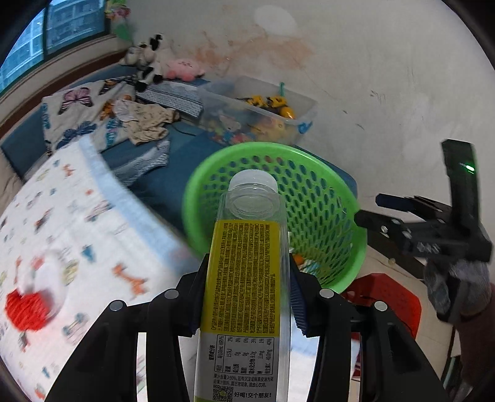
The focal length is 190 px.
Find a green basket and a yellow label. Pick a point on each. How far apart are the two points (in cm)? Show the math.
Green basket: at (322, 207), depth ≈ 35.2 cm
Yellow label: at (241, 305), depth ≈ 8.1 cm
Difference across the image ≈ 15.7 cm
Depth difference = 35.2 − 8.1 = 27.1 cm
Straight-line distance = √(difference across the image² + depth difference²) = √(15.7² + 27.1²) = 31.3 cm
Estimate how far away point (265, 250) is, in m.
0.101
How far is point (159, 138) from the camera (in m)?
0.765
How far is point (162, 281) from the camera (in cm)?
18.0
